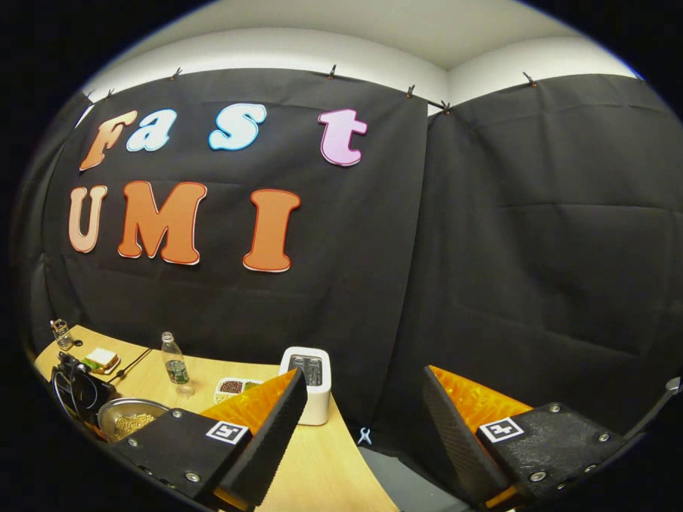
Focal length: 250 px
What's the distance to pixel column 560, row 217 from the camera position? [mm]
roughly 375mm
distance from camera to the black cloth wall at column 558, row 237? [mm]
roughly 377mm
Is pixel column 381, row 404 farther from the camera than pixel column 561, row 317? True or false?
true
